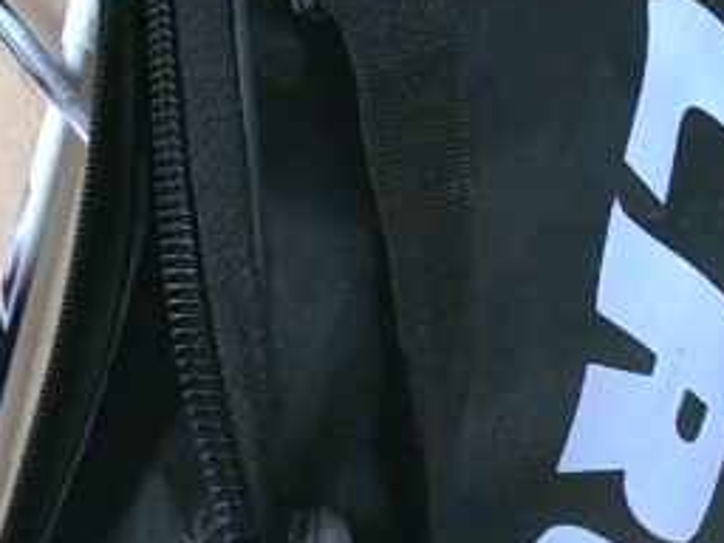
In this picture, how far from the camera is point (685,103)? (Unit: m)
About 0.197 m.

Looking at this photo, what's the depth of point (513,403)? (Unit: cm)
About 17.4 cm.

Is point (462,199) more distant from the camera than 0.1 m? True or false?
True.

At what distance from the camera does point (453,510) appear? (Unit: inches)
About 6.5 in.

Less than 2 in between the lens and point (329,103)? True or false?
False.

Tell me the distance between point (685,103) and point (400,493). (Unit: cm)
About 8.7 cm.

